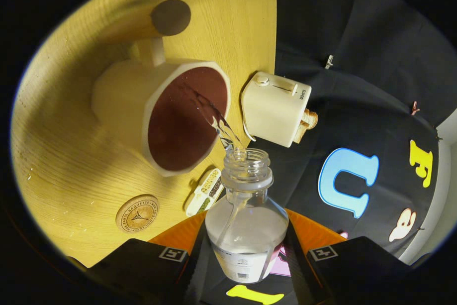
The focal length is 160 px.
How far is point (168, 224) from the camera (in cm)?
29.8
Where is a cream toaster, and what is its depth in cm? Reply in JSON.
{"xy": [275, 107], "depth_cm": 34.8}
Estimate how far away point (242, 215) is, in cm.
9.6
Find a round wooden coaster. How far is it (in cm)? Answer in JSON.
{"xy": [137, 213], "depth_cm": 19.3}
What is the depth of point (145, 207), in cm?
21.1
